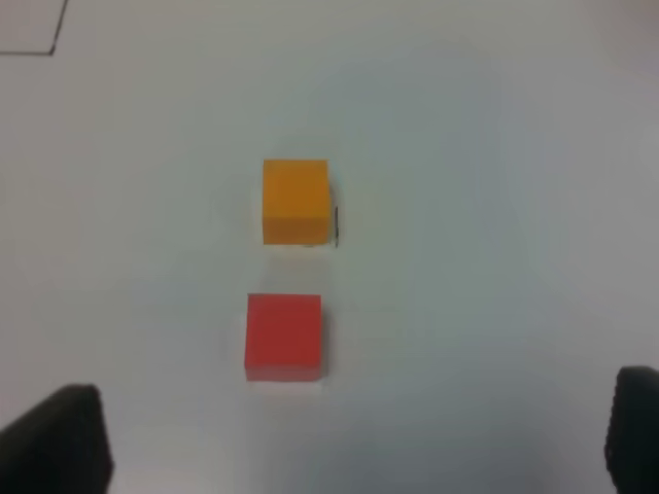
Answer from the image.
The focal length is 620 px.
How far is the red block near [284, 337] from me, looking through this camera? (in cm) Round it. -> 33 cm
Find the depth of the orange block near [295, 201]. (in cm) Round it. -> 36 cm
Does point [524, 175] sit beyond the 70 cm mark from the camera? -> nope
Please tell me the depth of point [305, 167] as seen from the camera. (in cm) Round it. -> 37 cm
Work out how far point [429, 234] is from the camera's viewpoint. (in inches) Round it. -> 16 in
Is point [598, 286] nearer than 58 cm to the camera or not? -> yep
